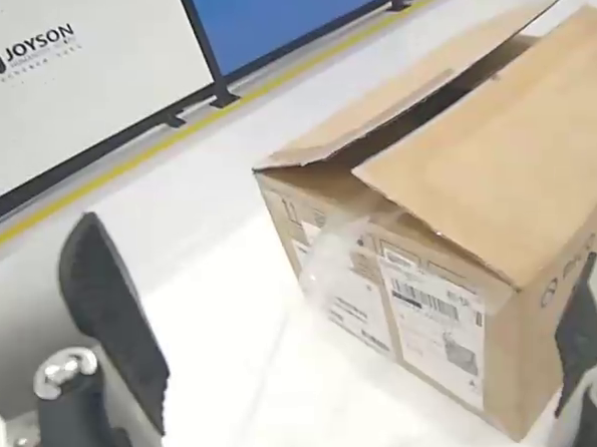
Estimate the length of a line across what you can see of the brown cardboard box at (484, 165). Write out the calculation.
Actual size ≈ 34.6 cm
Edge pixels: (364, 340), (593, 9)
Apparent size = sqrt((593 - 364)^2 + (340 - 9)^2) = 402 px
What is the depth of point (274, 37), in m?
2.742
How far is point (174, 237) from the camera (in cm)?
178.7
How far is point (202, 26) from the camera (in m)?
2.437
